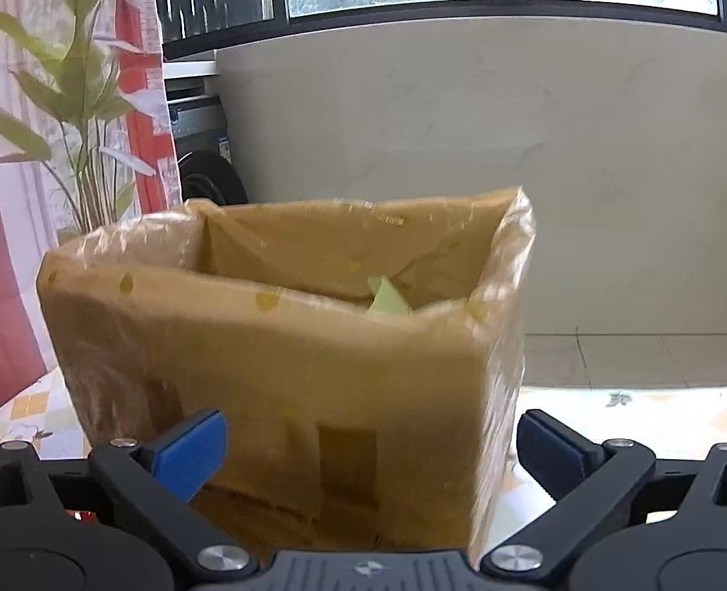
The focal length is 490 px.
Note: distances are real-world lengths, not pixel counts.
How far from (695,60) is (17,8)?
1580 mm

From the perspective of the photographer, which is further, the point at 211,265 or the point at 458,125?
the point at 458,125

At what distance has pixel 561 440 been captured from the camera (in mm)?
101

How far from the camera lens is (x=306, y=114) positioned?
143.3 cm

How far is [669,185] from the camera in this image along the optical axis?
1.251 meters

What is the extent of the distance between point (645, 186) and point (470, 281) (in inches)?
48.13

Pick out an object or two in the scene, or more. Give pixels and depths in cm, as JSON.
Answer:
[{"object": "pale green packet", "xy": [390, 298], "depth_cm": 36.8}, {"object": "checked cloth", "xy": [707, 425], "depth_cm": 39.9}]

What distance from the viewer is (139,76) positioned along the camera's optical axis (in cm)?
75.1

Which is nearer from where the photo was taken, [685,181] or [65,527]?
[65,527]

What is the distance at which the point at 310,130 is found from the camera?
4.757 ft

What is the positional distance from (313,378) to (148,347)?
0.098m

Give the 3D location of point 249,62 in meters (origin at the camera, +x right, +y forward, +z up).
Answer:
(-0.356, 1.410, 0.722)

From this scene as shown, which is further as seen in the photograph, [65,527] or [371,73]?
[371,73]

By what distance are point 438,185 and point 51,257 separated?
4.125 ft

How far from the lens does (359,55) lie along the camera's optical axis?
1.334m

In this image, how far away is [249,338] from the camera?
0.210m

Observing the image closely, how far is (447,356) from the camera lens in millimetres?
180

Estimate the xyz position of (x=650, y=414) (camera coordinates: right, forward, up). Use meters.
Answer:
(0.288, 0.435, -0.120)
